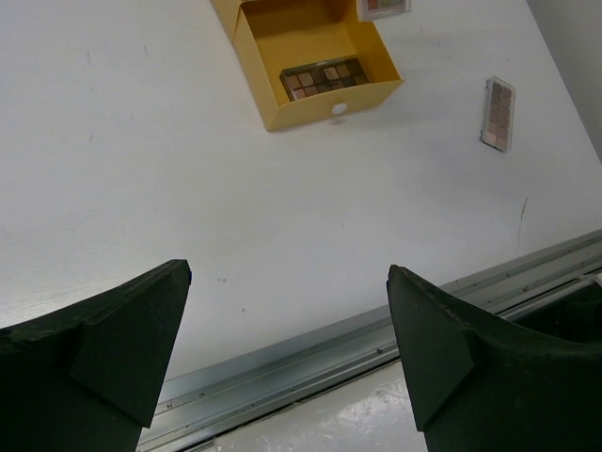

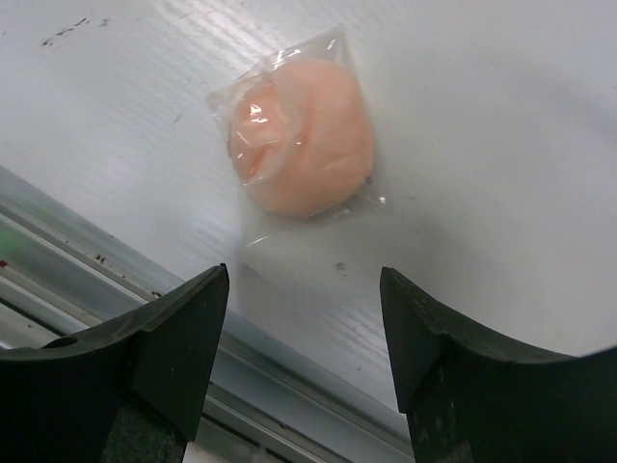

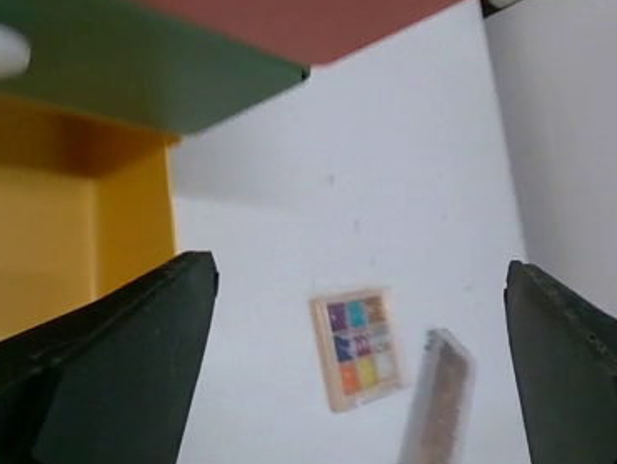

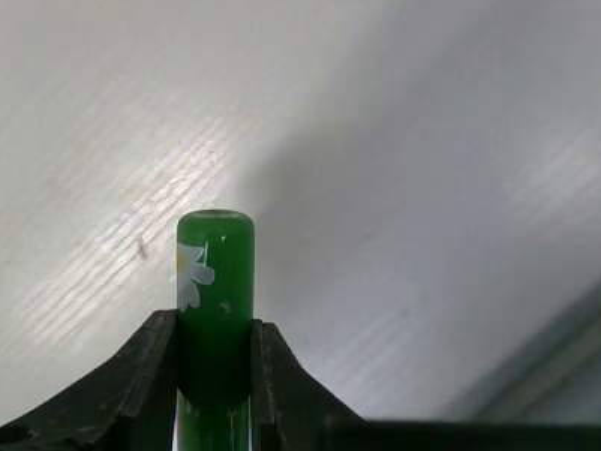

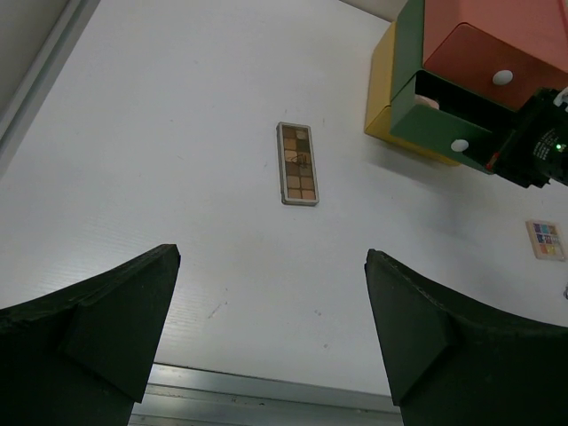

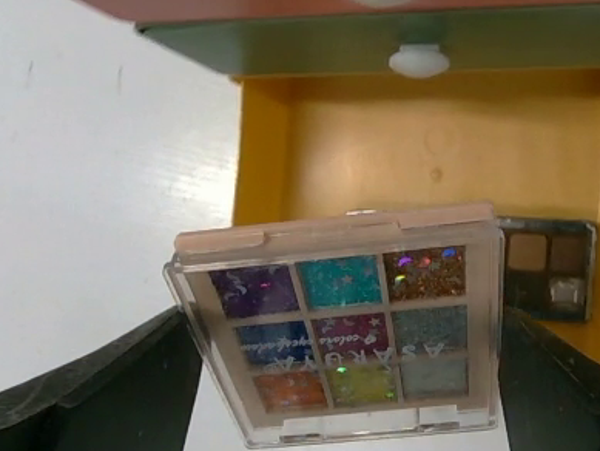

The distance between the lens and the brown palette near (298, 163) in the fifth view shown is 506 mm.
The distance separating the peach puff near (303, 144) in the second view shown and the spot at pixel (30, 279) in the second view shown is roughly 143 mm.
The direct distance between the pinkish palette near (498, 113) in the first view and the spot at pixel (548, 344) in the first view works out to 642 mm.
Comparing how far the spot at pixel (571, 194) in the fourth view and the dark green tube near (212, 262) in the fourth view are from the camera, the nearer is the dark green tube near (212, 262) in the fourth view.
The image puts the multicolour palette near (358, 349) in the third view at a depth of 431 mm.
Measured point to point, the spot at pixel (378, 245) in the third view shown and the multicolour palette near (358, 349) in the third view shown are 83 mm apart.
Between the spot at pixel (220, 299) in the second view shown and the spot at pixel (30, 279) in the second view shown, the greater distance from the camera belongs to the spot at pixel (30, 279) in the second view shown.
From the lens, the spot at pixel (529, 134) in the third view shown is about 726 mm away.
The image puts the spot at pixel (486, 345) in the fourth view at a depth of 202 mm.
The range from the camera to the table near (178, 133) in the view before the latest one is 470 mm.
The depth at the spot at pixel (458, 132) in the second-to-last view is 447 mm.
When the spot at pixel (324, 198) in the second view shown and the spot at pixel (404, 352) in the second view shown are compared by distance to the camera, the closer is the spot at pixel (404, 352) in the second view shown.
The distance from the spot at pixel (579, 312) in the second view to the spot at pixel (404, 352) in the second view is 111 mm.
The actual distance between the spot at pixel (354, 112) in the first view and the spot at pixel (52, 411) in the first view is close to 505 mm.
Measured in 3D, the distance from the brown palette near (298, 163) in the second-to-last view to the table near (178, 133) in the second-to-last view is 171 mm.
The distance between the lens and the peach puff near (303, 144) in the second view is 136 mm.
